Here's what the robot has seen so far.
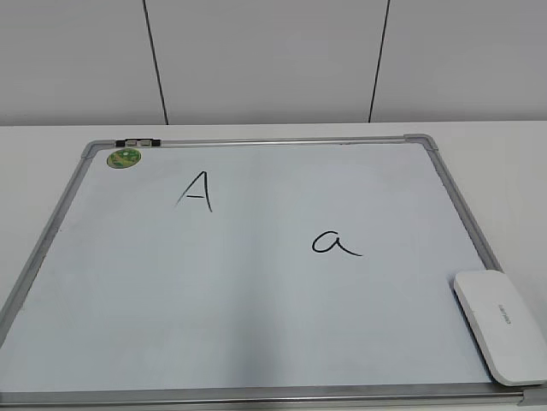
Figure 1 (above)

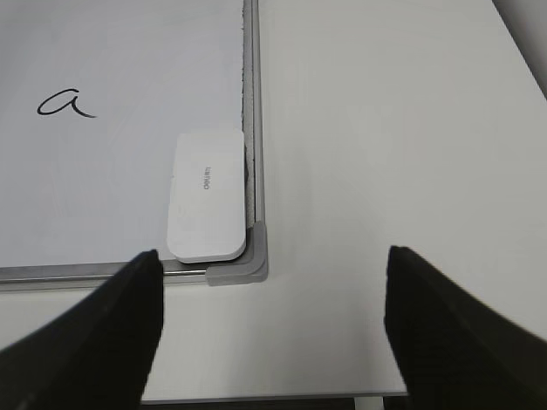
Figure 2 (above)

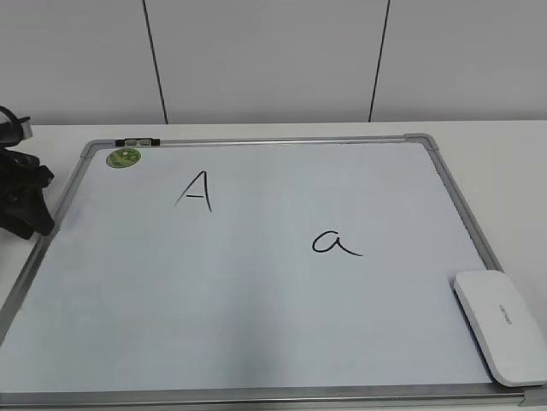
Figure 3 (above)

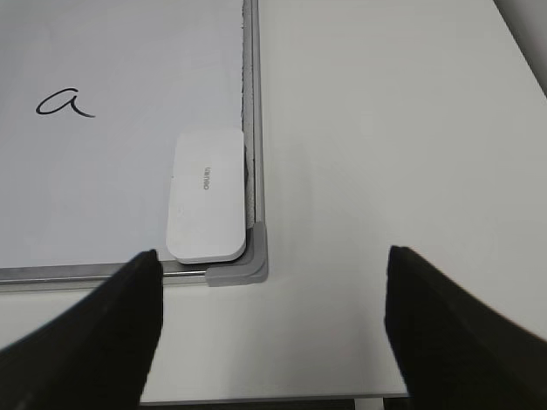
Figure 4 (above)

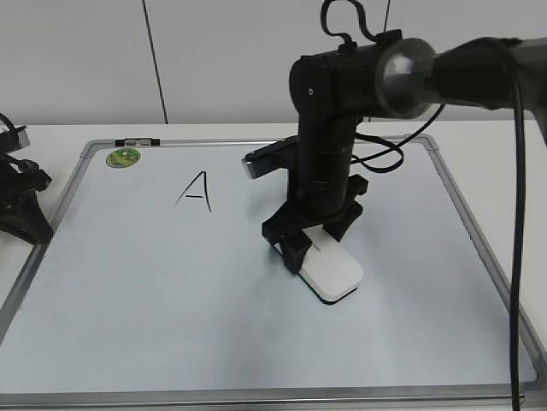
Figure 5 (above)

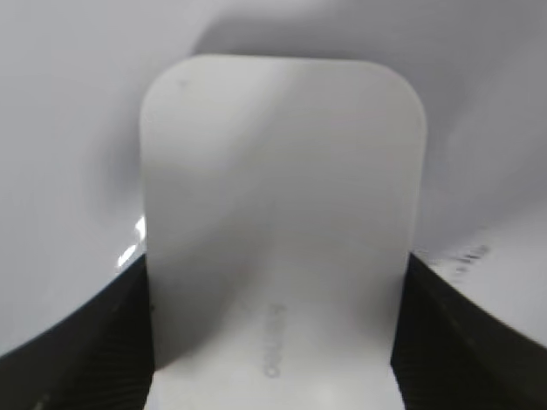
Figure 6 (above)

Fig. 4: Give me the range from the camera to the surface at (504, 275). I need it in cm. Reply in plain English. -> The surface at (504, 275) is at a depth of 33.5 centimetres.
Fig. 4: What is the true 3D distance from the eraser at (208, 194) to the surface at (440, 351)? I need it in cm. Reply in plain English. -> The vector from the eraser at (208, 194) to the surface at (440, 351) has a length of 28.0 centimetres.
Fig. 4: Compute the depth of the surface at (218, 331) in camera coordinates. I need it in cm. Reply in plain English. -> From the lens, the surface at (218, 331) is about 32.5 centimetres away.
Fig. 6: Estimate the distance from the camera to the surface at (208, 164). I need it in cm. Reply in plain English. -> The surface at (208, 164) appears at a camera distance of 9.6 centimetres.
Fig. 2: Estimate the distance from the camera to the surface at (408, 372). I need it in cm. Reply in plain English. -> The range from the camera to the surface at (408, 372) is 10.7 centimetres.
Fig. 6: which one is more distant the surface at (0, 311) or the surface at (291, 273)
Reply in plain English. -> Between the surface at (291, 273) and the surface at (0, 311), the one that lies farther from the camera is the surface at (0, 311).
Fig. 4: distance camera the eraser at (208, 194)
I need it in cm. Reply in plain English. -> From the lens, the eraser at (208, 194) is about 35.3 centimetres away.
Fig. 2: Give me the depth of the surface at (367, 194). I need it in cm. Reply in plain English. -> Seen from the camera, the surface at (367, 194) lies at a depth of 38.4 centimetres.
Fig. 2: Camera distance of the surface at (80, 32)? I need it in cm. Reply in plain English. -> Measured from the camera, the surface at (80, 32) is 52.6 centimetres away.
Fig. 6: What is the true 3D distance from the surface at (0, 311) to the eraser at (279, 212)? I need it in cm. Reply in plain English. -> Measured point to point, the surface at (0, 311) and the eraser at (279, 212) are 15.1 centimetres apart.
